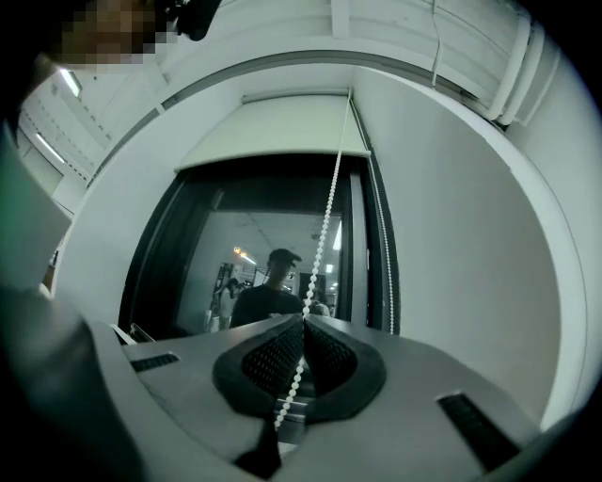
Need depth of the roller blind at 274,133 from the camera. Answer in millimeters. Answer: 460 mm
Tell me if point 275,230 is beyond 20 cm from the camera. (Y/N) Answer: Y
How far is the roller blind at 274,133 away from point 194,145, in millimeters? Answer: 396 mm
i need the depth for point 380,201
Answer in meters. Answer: 0.310 m
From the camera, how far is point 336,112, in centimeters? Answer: 52.8 cm
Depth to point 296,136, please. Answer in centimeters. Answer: 43.5 cm
